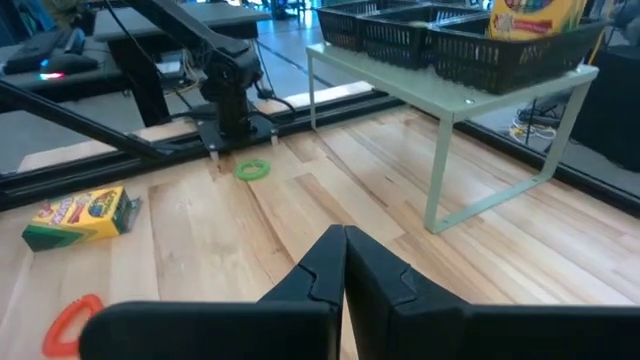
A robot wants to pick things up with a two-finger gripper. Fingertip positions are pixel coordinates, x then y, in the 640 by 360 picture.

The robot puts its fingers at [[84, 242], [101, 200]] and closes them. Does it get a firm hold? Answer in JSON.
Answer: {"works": true}

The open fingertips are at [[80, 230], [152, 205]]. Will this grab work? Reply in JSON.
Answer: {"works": false, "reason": "finger_hits_object"}

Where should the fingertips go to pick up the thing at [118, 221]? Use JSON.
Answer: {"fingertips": [[93, 241], [138, 197]]}

